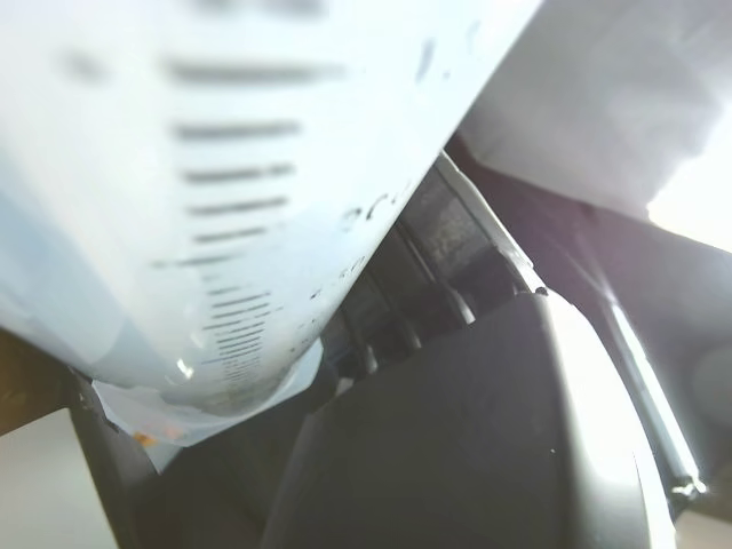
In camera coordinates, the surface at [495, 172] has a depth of 55.2 centimeters.
